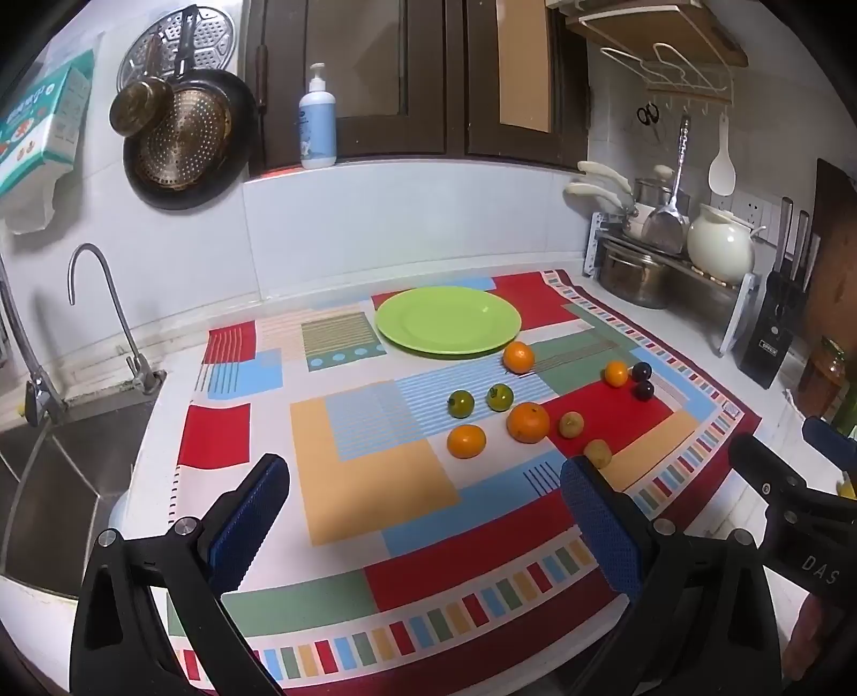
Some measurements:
[request] In standard pixel coordinates, does the large orange seen at [528, 424] have a larger x-coordinate than the tap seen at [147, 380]?
[reply] yes
[request] For the tap to be kept by the crop, which half of the frame should be trimmed off, left or right?
[reply] right
